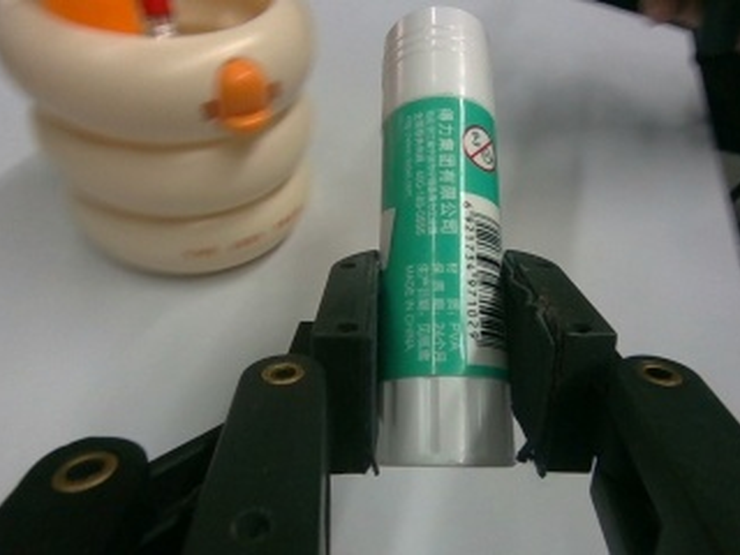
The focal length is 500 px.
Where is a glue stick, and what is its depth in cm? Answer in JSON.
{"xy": [445, 415], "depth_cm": 8.1}
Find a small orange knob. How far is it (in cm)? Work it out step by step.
Location: (243, 86)
Edges: (245, 61), (245, 130)
Apparent span = 130 − 61 = 69 px
Actual span ≈ 2.0 cm
Depth = focal length × actual span ÷ apparent span = 500 × 2.0 ÷ 69 = 14.5 cm
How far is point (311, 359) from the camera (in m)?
0.07
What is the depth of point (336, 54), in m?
0.35
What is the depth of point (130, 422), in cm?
17.1
